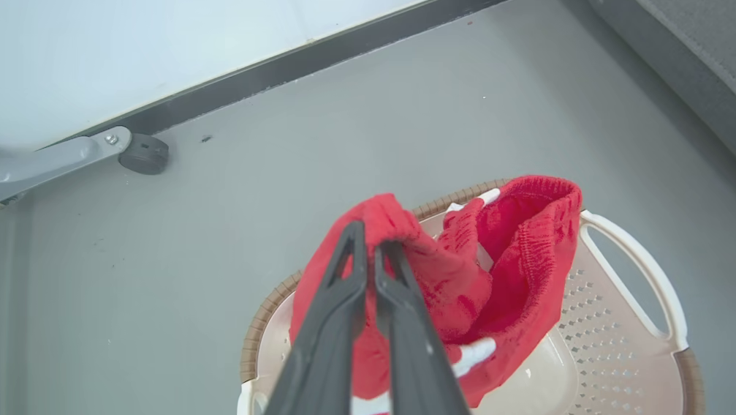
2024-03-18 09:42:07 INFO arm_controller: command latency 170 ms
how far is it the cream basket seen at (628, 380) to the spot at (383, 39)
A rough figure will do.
54 cm
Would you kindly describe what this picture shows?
A dark gripper holds a red garment with white trim over a cream basket with a tan woven-look rim, on a grey floor near a white wall or panel.
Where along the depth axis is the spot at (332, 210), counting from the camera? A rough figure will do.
49 cm
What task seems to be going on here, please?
A gripper seems to be picking up laundry from a basket or placing it in one.
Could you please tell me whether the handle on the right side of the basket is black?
No, the handle on the right side of the basket is white.
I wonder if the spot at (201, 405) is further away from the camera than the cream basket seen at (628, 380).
yes
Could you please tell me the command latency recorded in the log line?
The recorded command latency is 170 ms.
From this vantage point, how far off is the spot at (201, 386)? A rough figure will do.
41 cm
